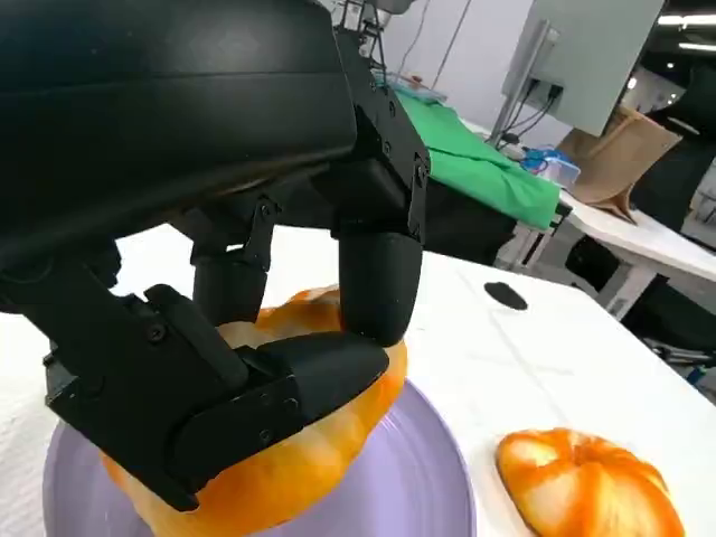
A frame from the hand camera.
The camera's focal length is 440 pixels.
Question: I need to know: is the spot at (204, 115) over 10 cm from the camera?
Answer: no

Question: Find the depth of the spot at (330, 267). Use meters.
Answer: 0.45 m

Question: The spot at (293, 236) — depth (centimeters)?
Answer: 48 cm

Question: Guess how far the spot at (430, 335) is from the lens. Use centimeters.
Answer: 40 cm

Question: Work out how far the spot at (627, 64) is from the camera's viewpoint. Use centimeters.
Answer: 95 cm

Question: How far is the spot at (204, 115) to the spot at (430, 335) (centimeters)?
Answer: 36 cm

